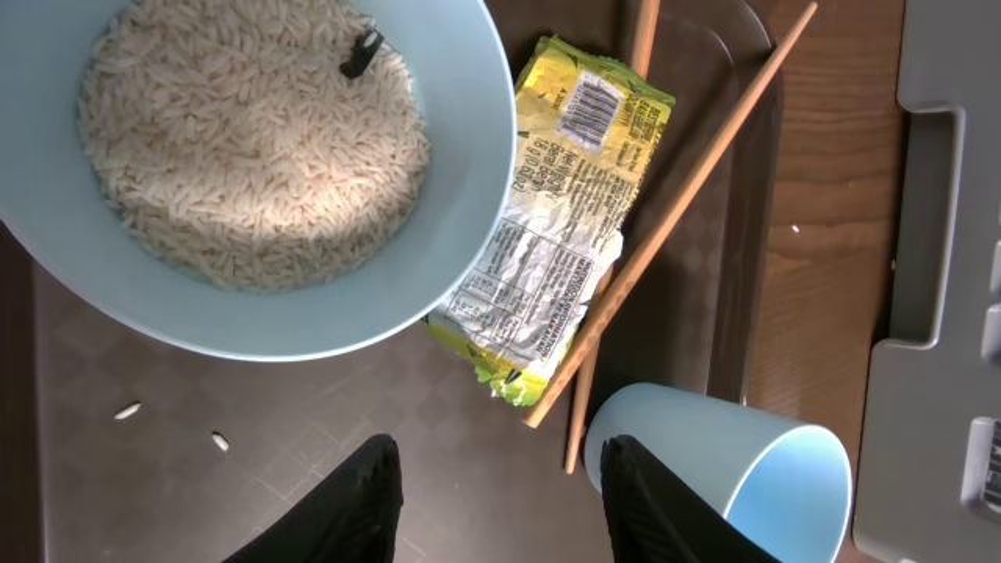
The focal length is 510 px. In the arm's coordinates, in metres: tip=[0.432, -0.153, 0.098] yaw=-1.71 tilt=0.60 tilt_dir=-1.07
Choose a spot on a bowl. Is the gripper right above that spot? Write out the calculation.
Bowl: at (318, 321)
Spot straight below the gripper: (365, 344)
Error right in the picture ≈ -0.021 m
Error up in the picture ≈ 0.016 m
Picture right, in the arm's axes = (cos(yaw), sin(yaw)) = (cos(-1.71), sin(-1.71)) = (-0.139, -0.990)
Picture up, in the arm's axes = (-sin(yaw), cos(yaw)) = (0.990, -0.139)
Move = error right × picture right + error up × picture up = -0.021 × (-0.139, -0.990) + 0.016 × (0.990, -0.139) = (0.019, 0.019) m
New position = tip + move = (0.432, -0.153) + (0.019, 0.019) = (0.451, -0.134) m
Distance to move = √(0.019² + 0.019²) = 0.027 m
Lined up (within 0.02 m)? 0.027 ≥ 0.02, so no
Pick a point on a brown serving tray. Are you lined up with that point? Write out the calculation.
Brown serving tray: at (676, 343)
Spot straight below the gripper: (365, 344)
Error right in the picture ≈ 0.156 m
Error up in the picture ≈ -0.016 m
Picture right, in the arm's axes = (cos(yaw), sin(yaw)) = (cos(-1.71), sin(-1.71)) = (-0.139, -0.990)
Picture up, in the arm's axes = (-sin(yaw), cos(yaw)) = (0.990, -0.139)
Move = error right × picture right + error up × picture up = 0.156 × (-0.139, -0.990) + (-0.016) × (0.990, -0.139) = (-0.038, -0.152) m
New position = tip + move = (0.432, -0.153) + (-0.038, -0.152) = (0.394, -0.305) m
Distance to move = √((-0.038)² + (-0.152)²) = 0.157 m
Lined up (within 0.02 m)? 0.157 ≥ 0.02, so no
